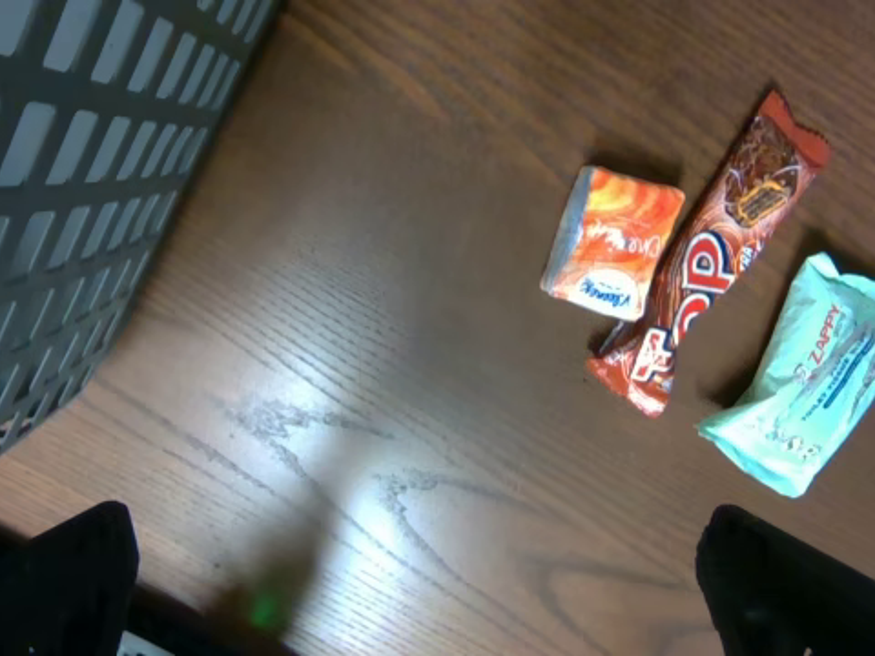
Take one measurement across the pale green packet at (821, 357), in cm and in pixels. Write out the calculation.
True size ≈ 12.4 cm
Edges: (747, 472), (871, 282)
Size in pixels = sqrt((871 - 747)^2 + (472 - 282)^2) = 227 px
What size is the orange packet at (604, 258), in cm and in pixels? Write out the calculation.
True size ≈ 7.1 cm
Edges: (587, 307), (633, 178)
Size in pixels = sqrt((633 - 587)^2 + (307 - 178)^2) = 137 px
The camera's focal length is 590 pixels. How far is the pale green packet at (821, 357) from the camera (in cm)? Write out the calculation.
Distance from the camera = focal length * true size / size in pixels = 590 * 12.4 / 227 = 32.2 cm
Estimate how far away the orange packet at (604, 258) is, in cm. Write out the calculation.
Distance from the camera = focal length * true size / size in pixels = 590 * 7.1 / 137 = 30.6 cm
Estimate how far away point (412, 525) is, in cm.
39.3
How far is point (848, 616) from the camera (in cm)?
6.4
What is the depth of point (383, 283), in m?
0.359
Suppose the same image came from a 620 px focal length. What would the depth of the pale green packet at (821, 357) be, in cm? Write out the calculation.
Distance from the camera = focal length * true size / size in pixels = 620 * 12.4 / 227 = 33.9 cm
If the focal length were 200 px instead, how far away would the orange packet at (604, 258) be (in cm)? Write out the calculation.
Distance from the camera = focal length * true size / size in pixels = 200 * 7.1 / 137 = 10.4 cm
